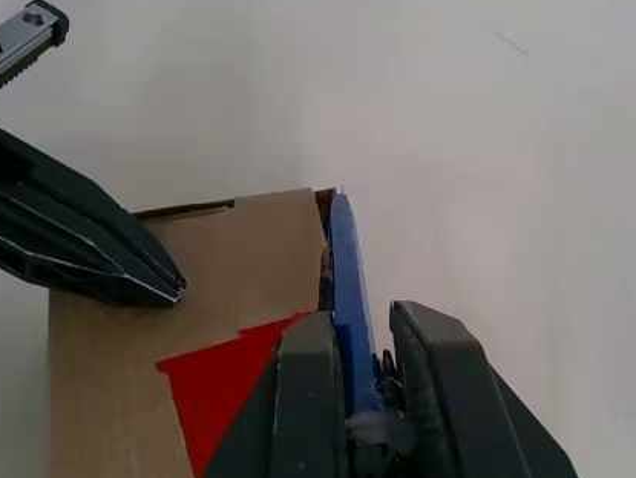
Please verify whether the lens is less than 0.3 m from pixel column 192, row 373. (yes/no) Yes.
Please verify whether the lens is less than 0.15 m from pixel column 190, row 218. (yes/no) No.
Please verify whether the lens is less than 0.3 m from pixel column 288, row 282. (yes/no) Yes.
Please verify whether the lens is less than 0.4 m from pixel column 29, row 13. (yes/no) Yes.
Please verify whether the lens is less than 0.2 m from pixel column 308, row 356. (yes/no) Yes.
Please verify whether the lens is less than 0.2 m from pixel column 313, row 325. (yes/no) Yes.
